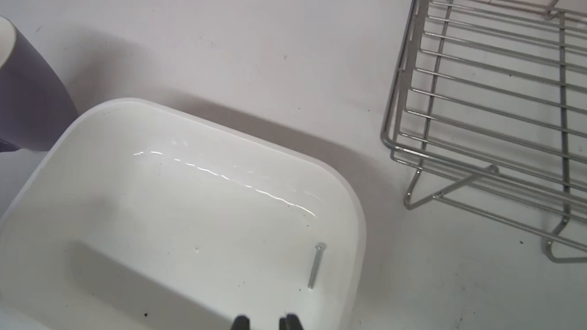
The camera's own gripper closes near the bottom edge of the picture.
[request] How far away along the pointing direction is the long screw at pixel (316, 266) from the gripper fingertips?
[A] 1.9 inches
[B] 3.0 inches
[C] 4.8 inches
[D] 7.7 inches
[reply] [C] 4.8 inches
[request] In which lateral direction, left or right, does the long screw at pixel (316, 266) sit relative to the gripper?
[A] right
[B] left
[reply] [A] right
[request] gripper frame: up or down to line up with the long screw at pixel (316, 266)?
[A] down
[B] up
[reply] [A] down
